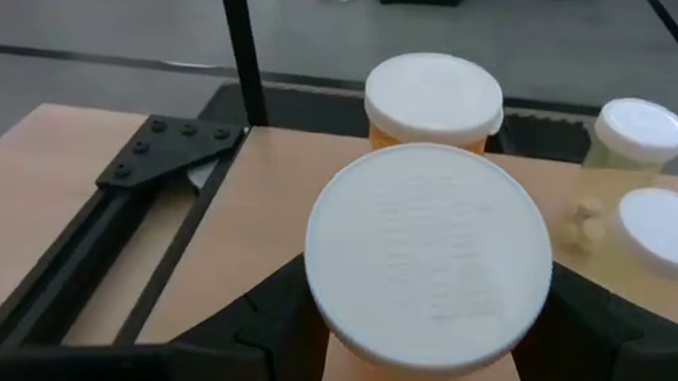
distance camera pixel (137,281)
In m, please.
0.22 meters.

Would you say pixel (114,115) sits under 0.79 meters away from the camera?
Yes.

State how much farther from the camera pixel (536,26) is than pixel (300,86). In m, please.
0.35 meters.

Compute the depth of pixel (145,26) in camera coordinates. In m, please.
2.23 meters.

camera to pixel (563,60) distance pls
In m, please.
1.97 meters.

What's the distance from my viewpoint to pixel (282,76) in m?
1.91 meters.

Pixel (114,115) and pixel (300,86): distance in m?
1.59 meters.

